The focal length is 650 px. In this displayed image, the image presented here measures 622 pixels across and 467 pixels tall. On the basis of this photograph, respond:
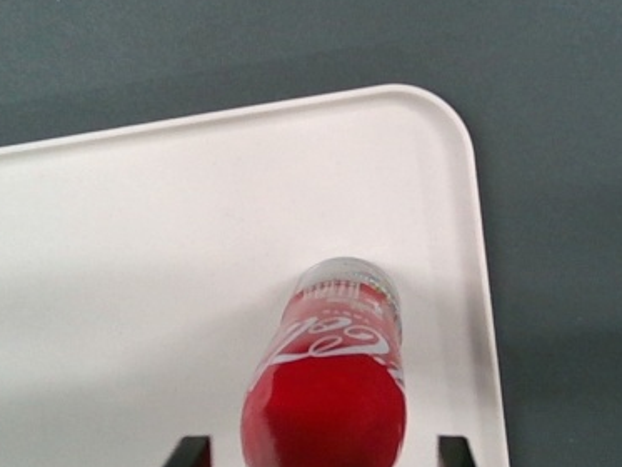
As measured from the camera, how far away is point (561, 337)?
300 millimetres

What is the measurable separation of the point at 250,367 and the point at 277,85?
0.135 metres

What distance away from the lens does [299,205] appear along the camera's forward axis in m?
0.298

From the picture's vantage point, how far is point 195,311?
0.312m

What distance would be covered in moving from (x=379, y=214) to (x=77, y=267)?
14.6 cm

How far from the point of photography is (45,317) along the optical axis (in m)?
0.320

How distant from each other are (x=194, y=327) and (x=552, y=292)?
17.2 centimetres

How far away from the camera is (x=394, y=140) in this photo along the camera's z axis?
11.34 inches

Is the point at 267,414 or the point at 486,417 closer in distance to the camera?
the point at 267,414

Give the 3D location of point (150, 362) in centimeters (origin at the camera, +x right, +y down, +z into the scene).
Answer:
(-7.8, 6.4, 32.0)

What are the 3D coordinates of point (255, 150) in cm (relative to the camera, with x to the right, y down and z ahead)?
(-2.4, -3.7, 29.5)

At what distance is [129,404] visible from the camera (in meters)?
0.325

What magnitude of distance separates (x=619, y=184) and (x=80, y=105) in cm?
24.7

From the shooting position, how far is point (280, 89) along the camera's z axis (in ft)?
0.949

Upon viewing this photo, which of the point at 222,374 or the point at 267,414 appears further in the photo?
the point at 222,374

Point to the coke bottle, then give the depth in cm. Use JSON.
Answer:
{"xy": [322, 404], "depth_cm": 16.6}

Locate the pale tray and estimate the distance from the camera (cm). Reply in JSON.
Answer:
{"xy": [64, 297], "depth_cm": 31.7}

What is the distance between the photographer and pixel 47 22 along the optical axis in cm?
29.3
